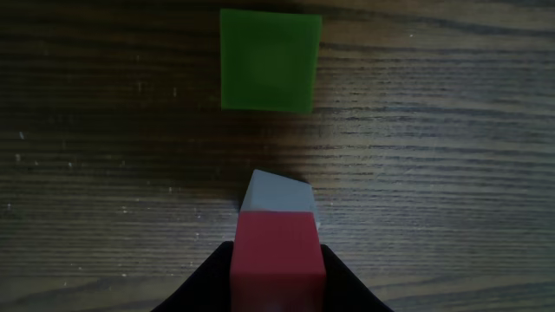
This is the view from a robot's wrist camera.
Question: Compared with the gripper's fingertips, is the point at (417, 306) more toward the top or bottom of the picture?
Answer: bottom

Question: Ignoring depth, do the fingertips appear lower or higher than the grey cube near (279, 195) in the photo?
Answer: lower

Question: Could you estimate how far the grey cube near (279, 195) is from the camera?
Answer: 0.11 meters

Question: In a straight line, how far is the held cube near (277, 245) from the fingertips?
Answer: 0.02 meters

